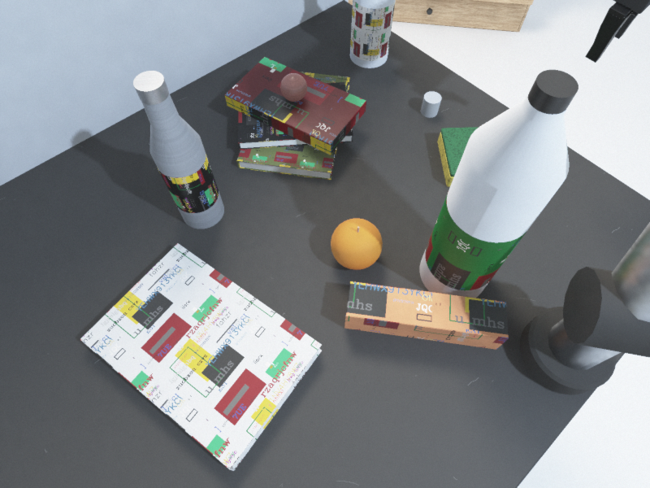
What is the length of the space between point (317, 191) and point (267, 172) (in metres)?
0.083

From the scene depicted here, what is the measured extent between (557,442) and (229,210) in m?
1.149

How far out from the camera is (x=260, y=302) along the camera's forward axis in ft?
1.806

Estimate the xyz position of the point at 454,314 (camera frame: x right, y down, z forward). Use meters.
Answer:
(0.151, 0.082, 0.522)

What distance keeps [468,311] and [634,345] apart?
0.544 feet

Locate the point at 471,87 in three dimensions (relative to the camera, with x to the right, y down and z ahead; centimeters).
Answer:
(25.3, -27.0, 77.4)

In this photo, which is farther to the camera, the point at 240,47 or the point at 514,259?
the point at 240,47

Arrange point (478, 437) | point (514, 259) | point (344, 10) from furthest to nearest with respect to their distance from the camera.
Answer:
point (344, 10) > point (514, 259) > point (478, 437)

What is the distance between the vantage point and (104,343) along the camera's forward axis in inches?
20.66

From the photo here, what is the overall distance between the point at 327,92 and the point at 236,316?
0.371m

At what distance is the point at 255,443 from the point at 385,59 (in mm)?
656

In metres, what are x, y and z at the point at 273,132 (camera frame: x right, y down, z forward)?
(-0.078, -0.169, 0.680)

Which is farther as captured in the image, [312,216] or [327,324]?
[312,216]

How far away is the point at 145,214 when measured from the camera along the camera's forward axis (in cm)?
64.4

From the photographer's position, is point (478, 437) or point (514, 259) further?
point (514, 259)

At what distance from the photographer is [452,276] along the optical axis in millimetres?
521

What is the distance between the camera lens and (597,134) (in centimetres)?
180.9

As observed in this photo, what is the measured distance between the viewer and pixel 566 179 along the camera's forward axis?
2.213 ft

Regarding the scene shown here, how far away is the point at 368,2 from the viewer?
0.696 metres

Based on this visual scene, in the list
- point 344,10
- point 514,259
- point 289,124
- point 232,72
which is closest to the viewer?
point 514,259

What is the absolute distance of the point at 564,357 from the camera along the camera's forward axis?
49.2 centimetres

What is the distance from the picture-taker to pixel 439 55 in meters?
2.051

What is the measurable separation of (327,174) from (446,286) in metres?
0.244
